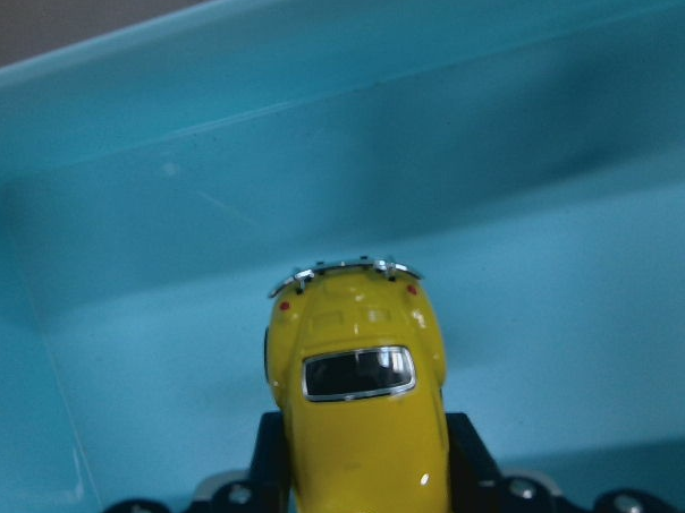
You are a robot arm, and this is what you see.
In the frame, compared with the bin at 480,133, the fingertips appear lower.
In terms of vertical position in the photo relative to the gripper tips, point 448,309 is further up.
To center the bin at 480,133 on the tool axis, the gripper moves 0.045 metres to the right and 0.097 metres up.
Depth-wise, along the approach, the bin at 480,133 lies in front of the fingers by 0.044 metres.
